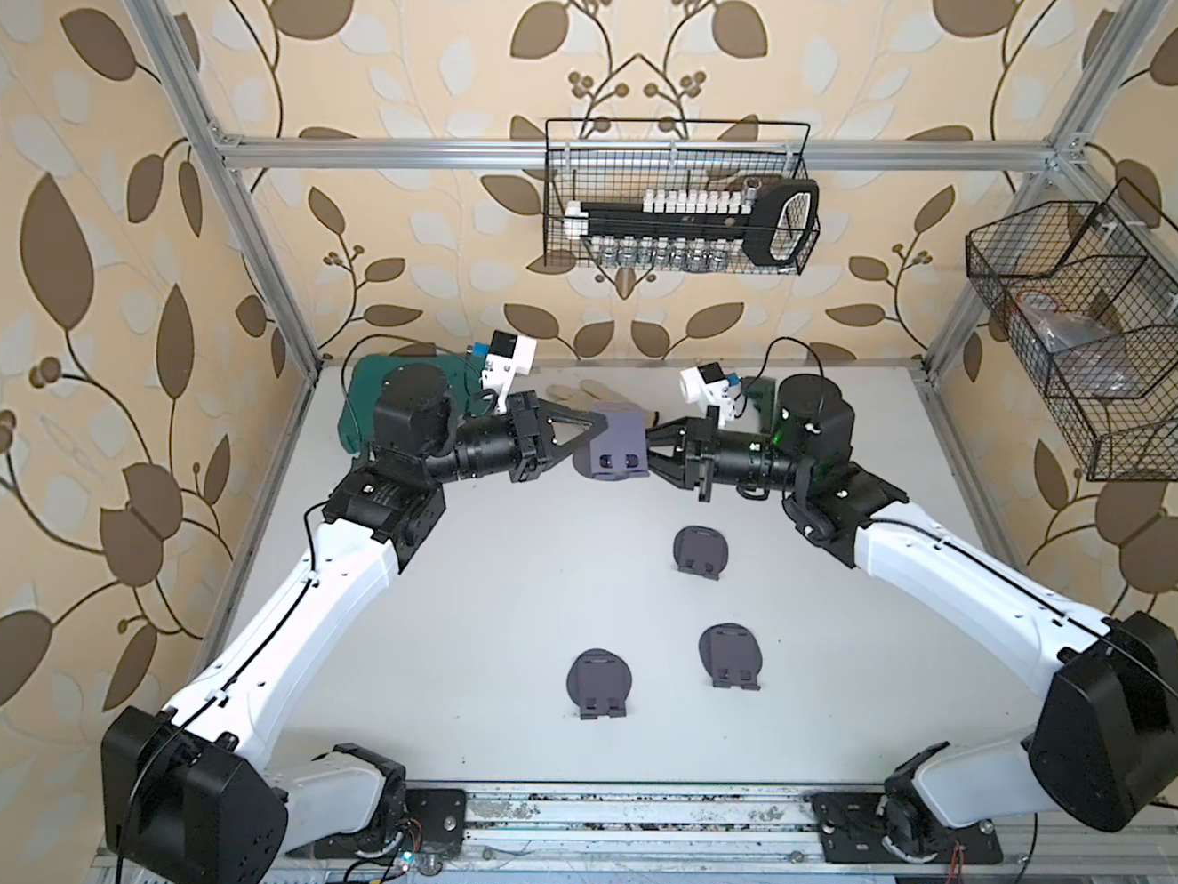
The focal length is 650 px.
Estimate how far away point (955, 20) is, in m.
0.815
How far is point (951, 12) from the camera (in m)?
0.804
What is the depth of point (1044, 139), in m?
0.924
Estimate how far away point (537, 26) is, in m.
0.818
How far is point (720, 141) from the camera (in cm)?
92.7
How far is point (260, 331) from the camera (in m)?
1.113
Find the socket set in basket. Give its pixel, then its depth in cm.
(771, 221), 85.1 cm
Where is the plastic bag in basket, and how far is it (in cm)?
(1090, 357), 71.3 cm
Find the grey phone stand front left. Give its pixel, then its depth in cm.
(598, 682), 85.5 cm
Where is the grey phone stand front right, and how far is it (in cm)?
(729, 653), 88.0 cm
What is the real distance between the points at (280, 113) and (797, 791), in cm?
111.3
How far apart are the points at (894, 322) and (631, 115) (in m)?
0.625
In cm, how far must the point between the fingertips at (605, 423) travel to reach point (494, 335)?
14.3
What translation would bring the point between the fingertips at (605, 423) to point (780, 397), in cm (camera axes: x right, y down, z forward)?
16.1, -2.3, -6.1
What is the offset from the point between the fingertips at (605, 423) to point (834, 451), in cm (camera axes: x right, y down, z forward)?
21.1, 2.6, -6.0
